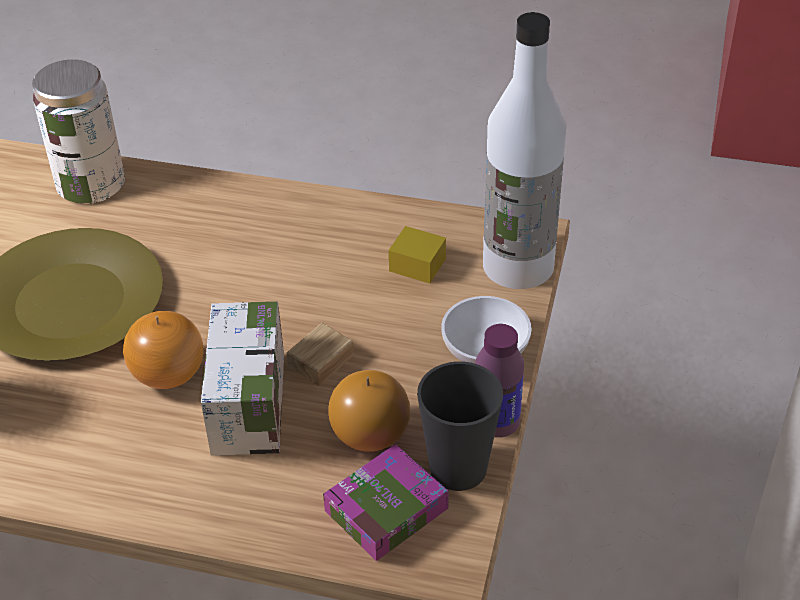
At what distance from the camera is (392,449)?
3.905ft

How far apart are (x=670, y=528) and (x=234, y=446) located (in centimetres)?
90.0

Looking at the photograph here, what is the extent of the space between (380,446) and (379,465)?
24 millimetres

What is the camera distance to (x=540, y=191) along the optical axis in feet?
4.22

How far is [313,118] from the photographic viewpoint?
2.62 m

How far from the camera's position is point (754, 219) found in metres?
2.38

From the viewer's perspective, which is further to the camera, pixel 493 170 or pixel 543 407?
pixel 543 407

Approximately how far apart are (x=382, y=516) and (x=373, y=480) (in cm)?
4.0

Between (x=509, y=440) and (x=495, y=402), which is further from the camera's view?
(x=509, y=440)

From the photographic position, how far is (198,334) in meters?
1.27

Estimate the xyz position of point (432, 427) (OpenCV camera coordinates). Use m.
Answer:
(0.028, 0.109, 1.127)

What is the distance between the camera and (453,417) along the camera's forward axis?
1199mm

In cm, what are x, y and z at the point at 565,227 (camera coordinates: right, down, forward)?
(18.2, -8.0, 144.3)

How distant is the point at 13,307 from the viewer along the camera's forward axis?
4.469ft

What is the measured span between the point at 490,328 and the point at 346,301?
23.7 centimetres

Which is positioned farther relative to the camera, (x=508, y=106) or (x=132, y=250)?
(x=132, y=250)

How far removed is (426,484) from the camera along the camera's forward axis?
3.810ft
